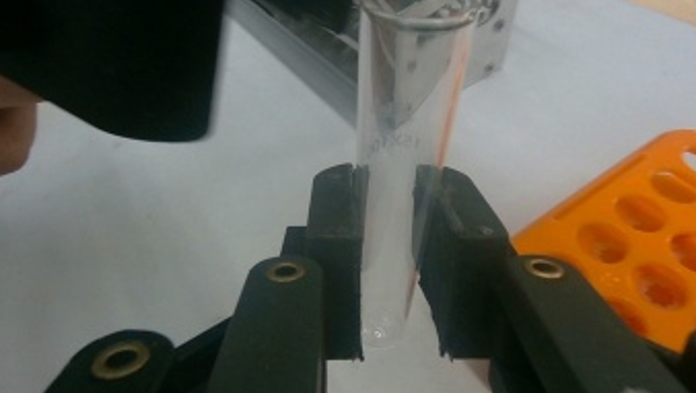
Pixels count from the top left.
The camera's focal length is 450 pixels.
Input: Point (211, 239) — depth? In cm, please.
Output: 23.1 centimetres
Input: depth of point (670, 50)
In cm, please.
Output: 31.4 centimetres
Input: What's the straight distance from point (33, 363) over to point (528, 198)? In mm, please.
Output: 246 millimetres
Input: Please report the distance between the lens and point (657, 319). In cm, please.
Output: 13.8 centimetres
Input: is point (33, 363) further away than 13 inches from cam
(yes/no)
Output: No
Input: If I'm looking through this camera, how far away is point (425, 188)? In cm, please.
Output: 7.9 centimetres
